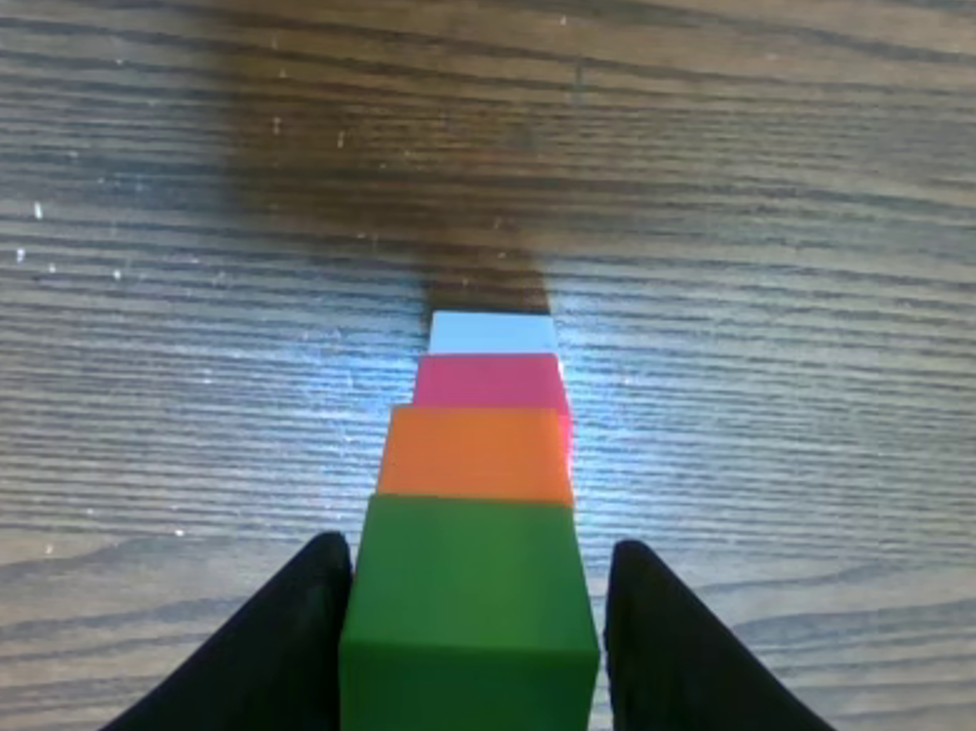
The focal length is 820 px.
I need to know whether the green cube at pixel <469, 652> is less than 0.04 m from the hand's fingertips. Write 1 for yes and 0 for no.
1
